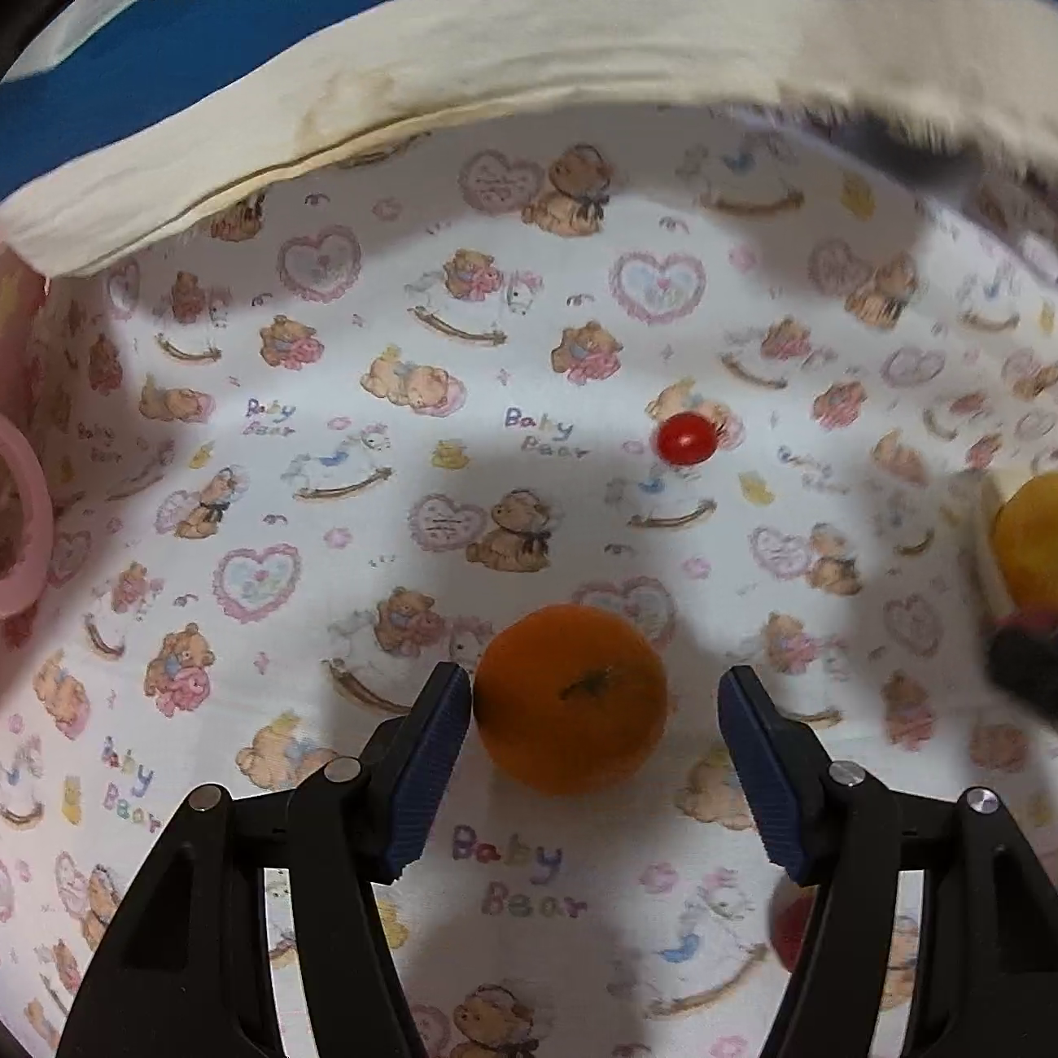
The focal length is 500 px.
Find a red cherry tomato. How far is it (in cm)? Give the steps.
Position in the image: (684, 439)
Edges: (677, 414), (696, 464)
Size in pixels = √((696 − 677)² + (464 − 414)²) = 53 px
True size ≈ 2.2 cm
Distance from the camera = focal length × true size ÷ size in pixels = 500 × 2.2 ÷ 53 = 20.8 cm
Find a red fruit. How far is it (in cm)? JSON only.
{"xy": [788, 929], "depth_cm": 10.8}
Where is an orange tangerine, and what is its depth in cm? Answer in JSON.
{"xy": [572, 699], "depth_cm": 9.8}
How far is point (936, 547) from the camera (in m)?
0.216
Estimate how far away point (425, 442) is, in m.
0.198
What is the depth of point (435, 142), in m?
0.121
